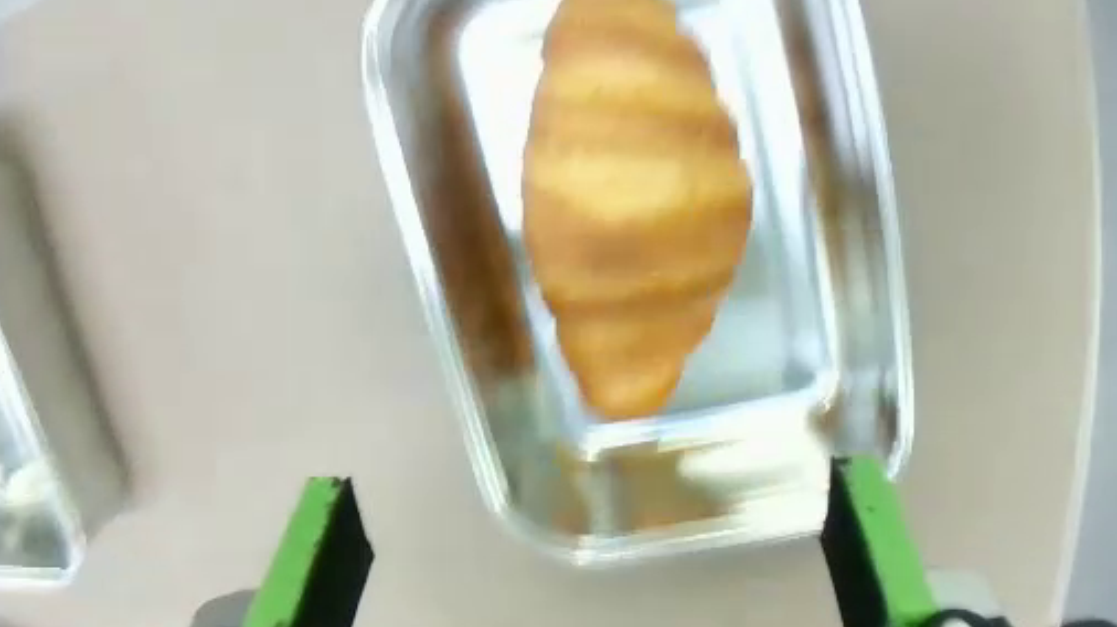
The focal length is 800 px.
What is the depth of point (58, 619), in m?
0.350
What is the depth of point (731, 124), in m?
0.218
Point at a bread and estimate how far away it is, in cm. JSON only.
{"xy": [636, 224], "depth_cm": 20.9}
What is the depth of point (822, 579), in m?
0.301
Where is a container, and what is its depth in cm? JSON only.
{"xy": [420, 243], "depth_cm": 21.0}
